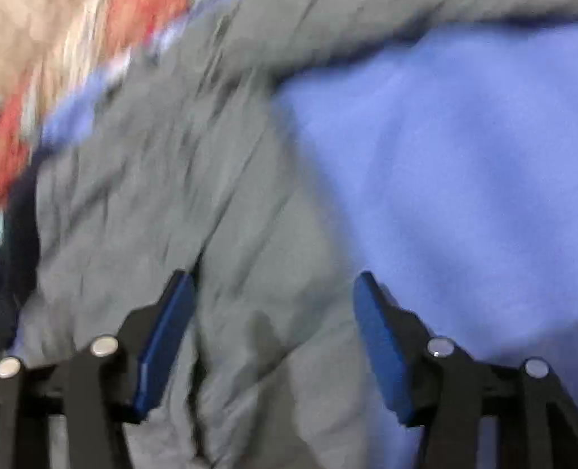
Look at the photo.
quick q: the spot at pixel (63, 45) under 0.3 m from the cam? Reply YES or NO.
NO

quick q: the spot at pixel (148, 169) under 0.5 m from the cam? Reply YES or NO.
YES

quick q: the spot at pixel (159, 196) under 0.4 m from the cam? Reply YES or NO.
YES

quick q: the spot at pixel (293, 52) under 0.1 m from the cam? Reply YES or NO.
NO

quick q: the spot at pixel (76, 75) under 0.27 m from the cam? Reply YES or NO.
NO

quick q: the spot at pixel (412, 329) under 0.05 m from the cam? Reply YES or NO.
NO

